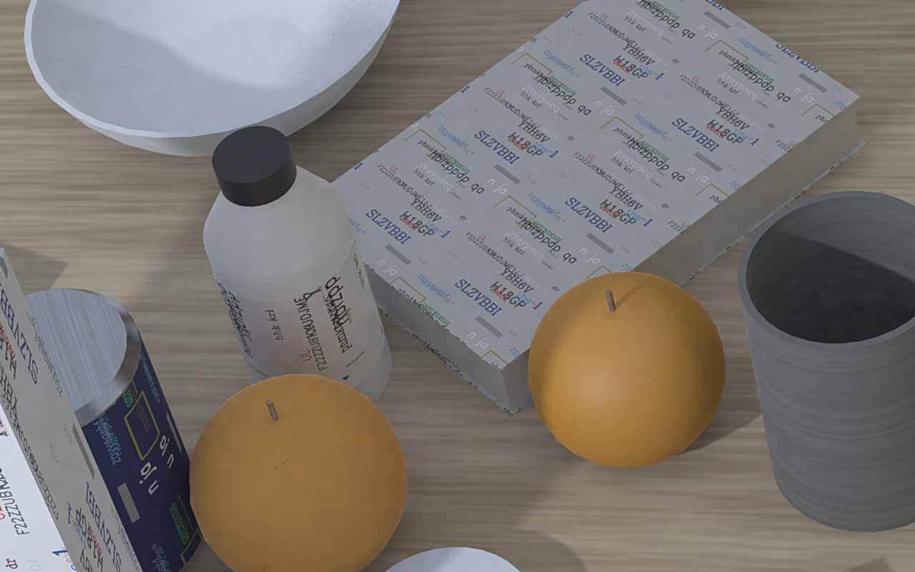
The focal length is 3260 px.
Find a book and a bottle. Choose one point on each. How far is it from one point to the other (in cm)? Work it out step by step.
Book: pixel (587, 174), depth: about 133.1 cm
Bottle: pixel (292, 267), depth: about 124.0 cm
Gap across the image: about 12.2 cm
Depth gap = 133.1 - 124.0 = 9.1 cm
Total distance = sqrt(gap across the image^2 + depth gap^2) = sqrt(12.2^2 + 9.1^2) = 15.2 cm
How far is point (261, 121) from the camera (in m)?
1.356
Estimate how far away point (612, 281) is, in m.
1.236
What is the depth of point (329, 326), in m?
1.267
